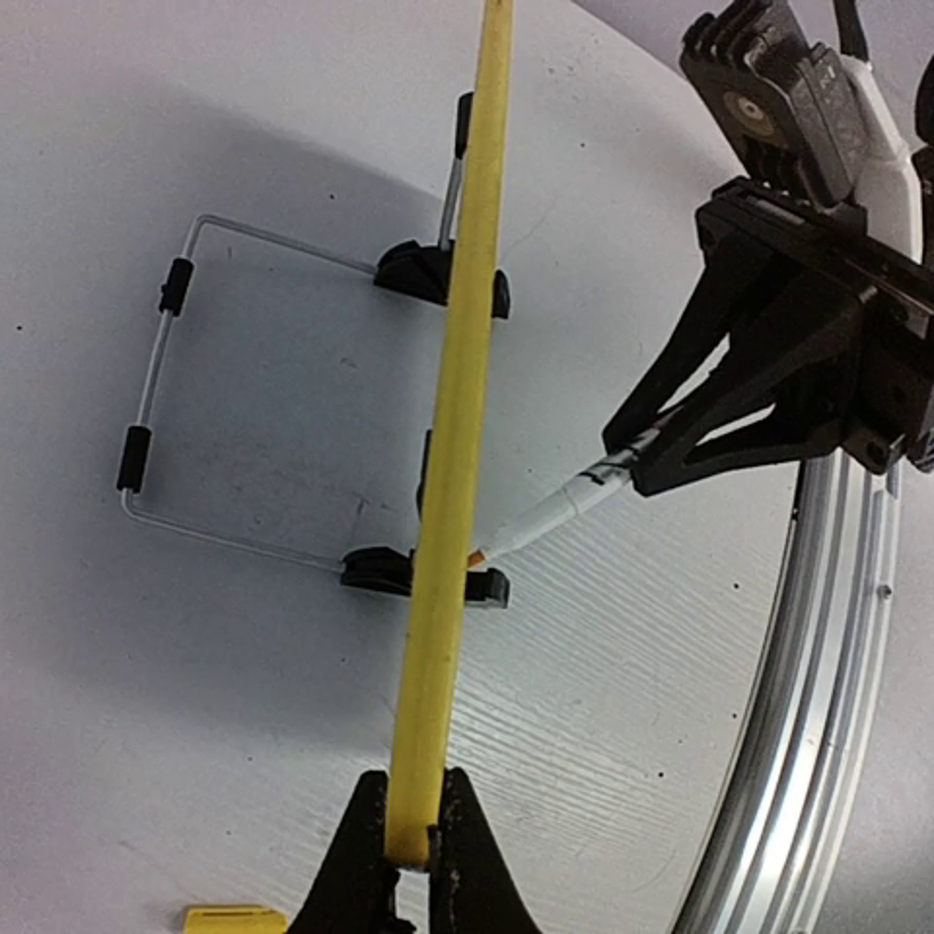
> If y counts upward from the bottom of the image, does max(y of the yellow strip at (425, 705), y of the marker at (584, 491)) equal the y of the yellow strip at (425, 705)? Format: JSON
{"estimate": "no"}
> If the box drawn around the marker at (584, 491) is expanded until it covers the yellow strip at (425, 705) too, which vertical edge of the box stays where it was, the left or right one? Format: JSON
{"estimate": "right"}
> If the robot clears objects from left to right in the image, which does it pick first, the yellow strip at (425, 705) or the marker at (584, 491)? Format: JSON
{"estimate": "the yellow strip"}
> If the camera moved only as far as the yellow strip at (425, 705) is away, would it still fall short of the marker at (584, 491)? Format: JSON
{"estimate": "yes"}
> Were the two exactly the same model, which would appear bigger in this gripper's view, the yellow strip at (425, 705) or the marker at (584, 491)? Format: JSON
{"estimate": "the yellow strip"}
